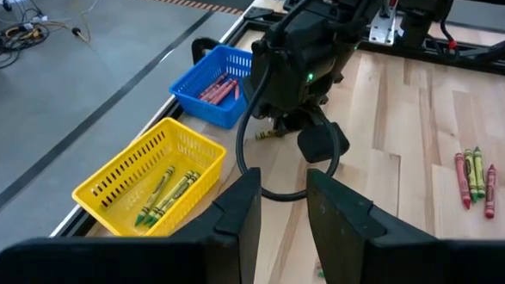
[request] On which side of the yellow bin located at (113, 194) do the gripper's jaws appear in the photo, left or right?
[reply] right
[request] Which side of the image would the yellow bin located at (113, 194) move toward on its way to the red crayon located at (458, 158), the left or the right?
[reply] right
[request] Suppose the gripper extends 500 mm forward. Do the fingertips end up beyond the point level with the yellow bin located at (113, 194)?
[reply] Yes
